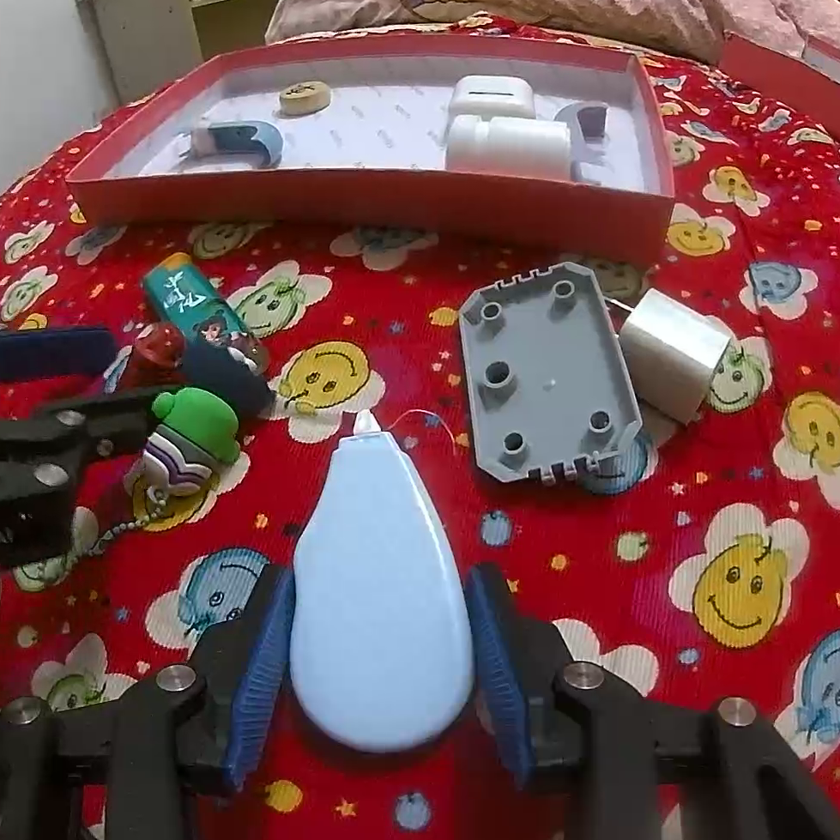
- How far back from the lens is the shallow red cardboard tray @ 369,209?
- 18.8 cm
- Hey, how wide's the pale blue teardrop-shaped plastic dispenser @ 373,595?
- 3.7 cm
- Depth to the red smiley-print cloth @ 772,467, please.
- 11.8 cm
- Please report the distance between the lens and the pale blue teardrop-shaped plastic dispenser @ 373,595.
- 11.1 cm
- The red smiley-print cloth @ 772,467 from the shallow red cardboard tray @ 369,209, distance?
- 16.4 cm
